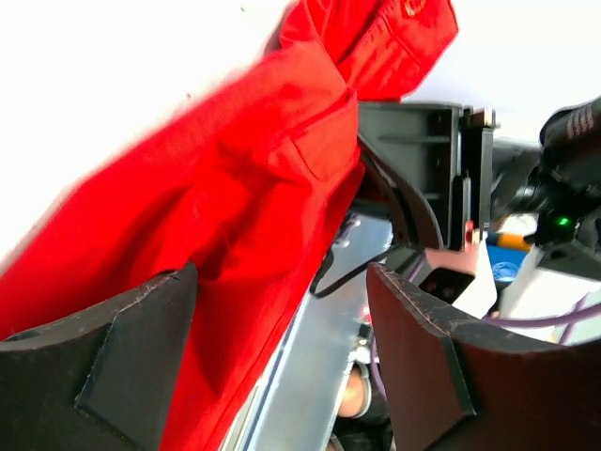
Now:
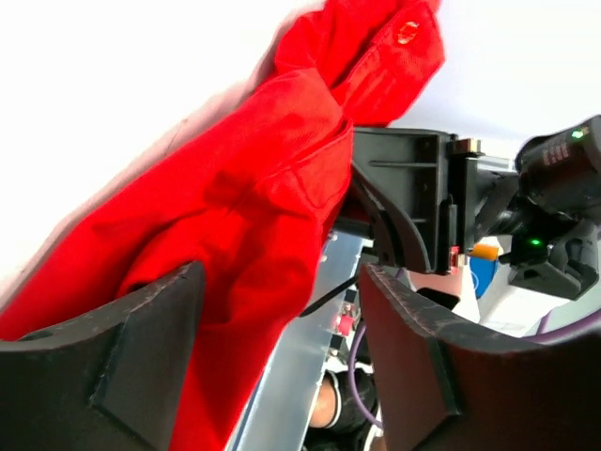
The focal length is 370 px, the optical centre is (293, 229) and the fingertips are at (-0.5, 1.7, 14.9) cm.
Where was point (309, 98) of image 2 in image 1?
[307, 69]
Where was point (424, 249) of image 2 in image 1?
[437, 225]
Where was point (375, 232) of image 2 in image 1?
[390, 212]
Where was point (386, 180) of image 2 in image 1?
[397, 156]
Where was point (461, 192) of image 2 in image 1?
[476, 166]
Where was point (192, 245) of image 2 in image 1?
[193, 217]
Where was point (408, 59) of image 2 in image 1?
[417, 30]
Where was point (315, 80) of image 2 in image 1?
[315, 52]
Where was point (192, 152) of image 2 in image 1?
[186, 123]
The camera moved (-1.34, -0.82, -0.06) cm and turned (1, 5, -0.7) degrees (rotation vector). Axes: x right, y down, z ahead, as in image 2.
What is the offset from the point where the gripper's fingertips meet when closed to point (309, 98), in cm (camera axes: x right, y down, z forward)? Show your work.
Same point in image 1: (307, 69)
Lens distortion: small
Without the rotation = (307, 69) rotated by (-1, -5, 0.7) degrees = (277, 77)
Shift in x = 277 - 309 = -32 px
Pixels from centre = 277 - 293 = -16 px
Depth = (focal length * move right - pixels from centre * move ahead) / shift = (370 * (-1.34) - (-16) * (-0.06)) / (-32) = (-495.8 - 0.96) / (-32) = -496.76 / (-32) = 15.5 cm
Right of the camera = (x - centre x) * depth / focal length = (309 - 293) * 15.5 / 370 = 0.7 cm
Down from the camera = (y - centre y) * depth / focal length = (98 - 229) * 15.5 / 370 = -5.5 cm
Offset = (right, down, depth) - fingertips = (0.7, -5.5, 15.5) - (-0.5, 1.7, 14.9) = (1.2, -7.2, 0.6) cm
Between the fingers? no
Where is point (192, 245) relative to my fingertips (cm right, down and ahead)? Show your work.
Same point in image 1: (193, 217)
Lens distortion: small
Without the rotation = (193, 217) rotated by (-1, -5, 0.7) degrees = (158, 222)
Shift in x = 158 - 192 = -34 px
Pixels from centre = 158 - 293 = -135 px
Depth = (focal length * move right - pixels from centre * move ahead) / shift = (370 * (-1.34) - (-135) * (-0.06)) / (-34) = (-495.8 - 8.1) / (-34) = -503.9 / (-34) = 14.8 cm
Right of the camera = (x - centre x) * depth / focal length = (192 - 293) * 14.8 / 370 = -4.0 cm
Down from the camera = (y - centre y) * depth / focal length = (245 - 229) * 14.8 / 370 = 0.6 cm
Offset = (right, down, depth) - fingertips = (-4.0, 0.6, 14.8) - (-0.5, 1.7, 14.9) = (-3.5, -1.1, -0.1) cm
Between the fingers? maybe
